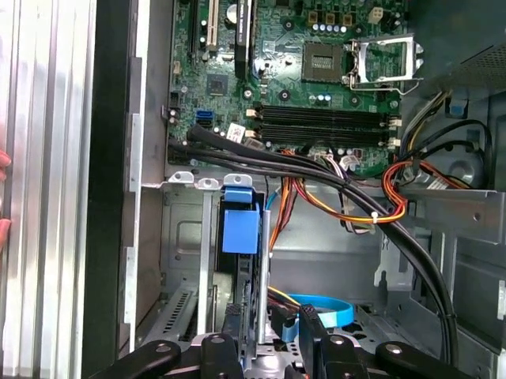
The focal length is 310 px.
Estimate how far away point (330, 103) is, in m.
0.333
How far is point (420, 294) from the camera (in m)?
0.343
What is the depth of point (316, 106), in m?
0.332
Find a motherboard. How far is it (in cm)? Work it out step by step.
Pixel: (261, 67)
Endpoints: (170, 73), (383, 88)
Size in pixels = √((383 - 170)² + (88 - 73)²) = 214 px
Physical size ≈ 22.5 cm
Depth = focal length × physical size / size in pixels = 310 × 22.5 / 214 = 32.6 cm
